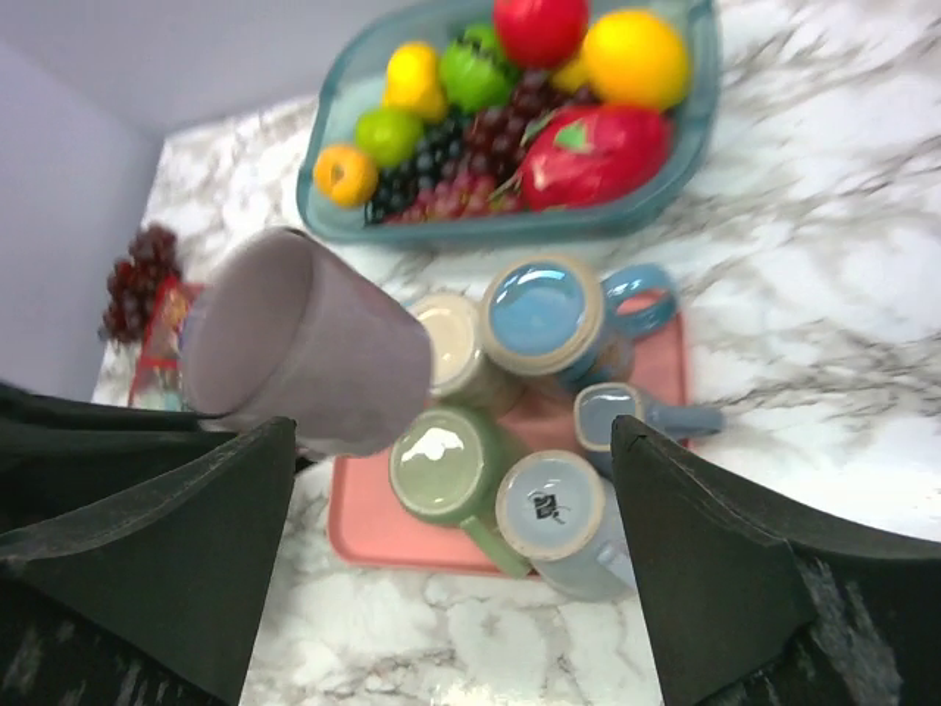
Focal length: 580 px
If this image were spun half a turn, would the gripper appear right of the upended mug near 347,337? no
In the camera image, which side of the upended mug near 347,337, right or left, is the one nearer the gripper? right
